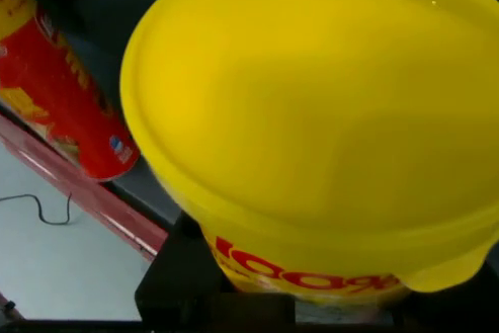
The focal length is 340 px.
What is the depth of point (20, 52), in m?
0.21
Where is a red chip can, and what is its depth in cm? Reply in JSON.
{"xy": [13, 51], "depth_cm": 21.1}
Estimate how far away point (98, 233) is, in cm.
129.0
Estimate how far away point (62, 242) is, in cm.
129.9
